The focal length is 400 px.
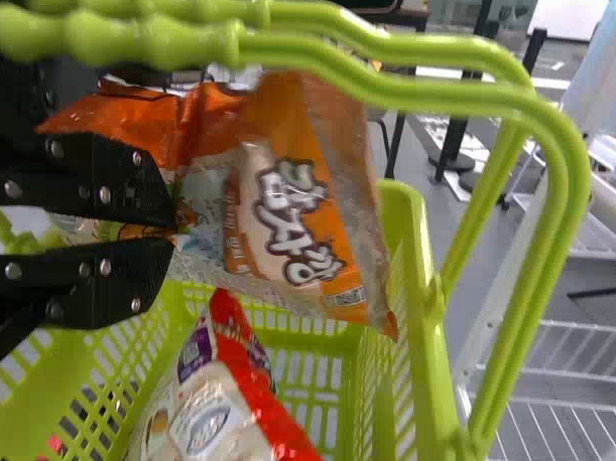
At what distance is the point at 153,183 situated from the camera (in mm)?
149

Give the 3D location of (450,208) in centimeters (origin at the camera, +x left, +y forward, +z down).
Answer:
(-78.4, 219.0, -12.0)

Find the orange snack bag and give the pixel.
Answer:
(292, 211)

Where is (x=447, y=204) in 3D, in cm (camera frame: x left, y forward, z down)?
(-77.8, 222.1, -14.5)

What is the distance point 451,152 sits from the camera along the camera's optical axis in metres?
2.609

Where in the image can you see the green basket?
[417,290]

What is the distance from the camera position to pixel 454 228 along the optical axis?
79.92 inches

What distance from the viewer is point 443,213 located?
2.146 metres

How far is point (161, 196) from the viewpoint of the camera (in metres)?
0.151

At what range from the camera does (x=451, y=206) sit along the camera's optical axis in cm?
221.2

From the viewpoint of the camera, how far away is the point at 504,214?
7.145 feet

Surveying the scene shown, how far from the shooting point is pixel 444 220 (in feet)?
6.852
